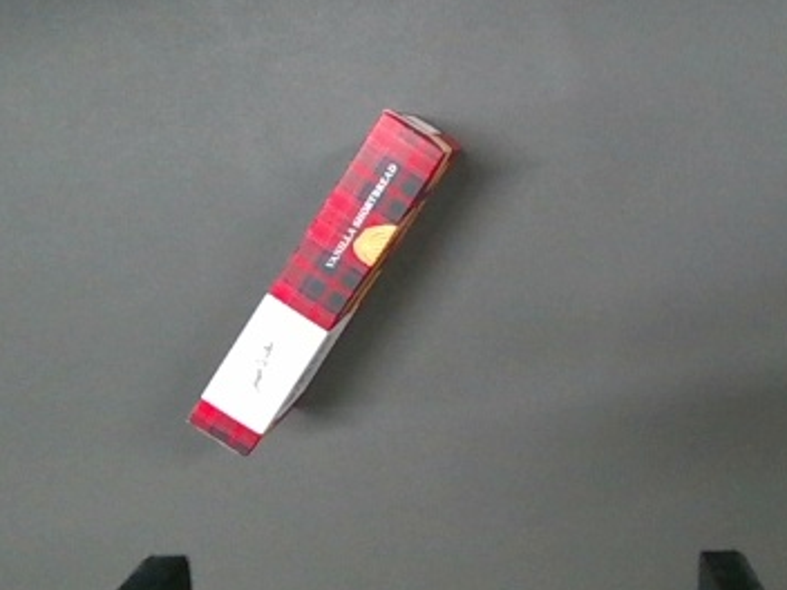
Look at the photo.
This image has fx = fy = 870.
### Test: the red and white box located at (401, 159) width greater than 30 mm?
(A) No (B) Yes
B

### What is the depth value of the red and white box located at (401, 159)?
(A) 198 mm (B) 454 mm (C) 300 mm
B

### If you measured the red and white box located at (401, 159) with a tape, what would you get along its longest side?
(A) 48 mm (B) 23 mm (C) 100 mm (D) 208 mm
D

